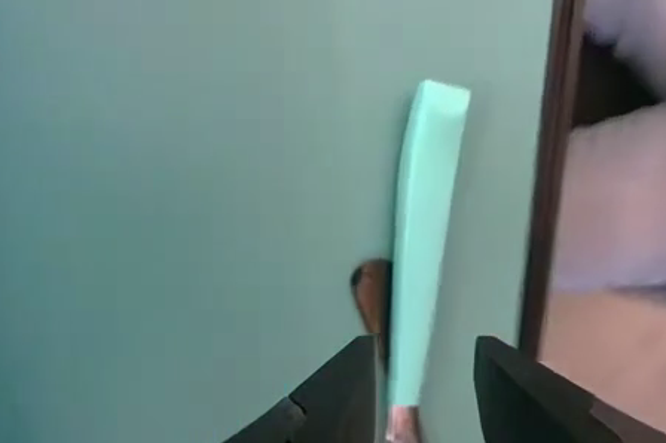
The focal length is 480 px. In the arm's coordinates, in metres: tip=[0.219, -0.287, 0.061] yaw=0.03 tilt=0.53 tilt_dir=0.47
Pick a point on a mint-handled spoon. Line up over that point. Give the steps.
Mint-handled spoon: at (416, 253)
Going straight down, the gripper lands at: (326, 306)
Error right in the picture ~ 0.031 m
Error up in the picture ~ 0.018 m
Picture right, in the arm's axes = (cos(yaw), sin(yaw)) = (cos(0.03), sin(0.03)) = (1.000, 0.030)
Picture up, in the arm's axes = (-sin(yaw), cos(yaw)) = (-0.030, 1.000)
Move = error right * picture right + error up * picture up = 0.031 * (1.000, 0.030) + 0.018 * (-0.030, 1.000) = (0.030, 0.019) m
Goal = tip + move = (0.219, -0.287) + (0.030, 0.019) = (0.249, -0.268) m
Length of the move = sqrt(0.030**2 + 0.019**2) = 0.036 m
Lined up before moving (within 0.02 m)? 0.036 >= 0.02, so no
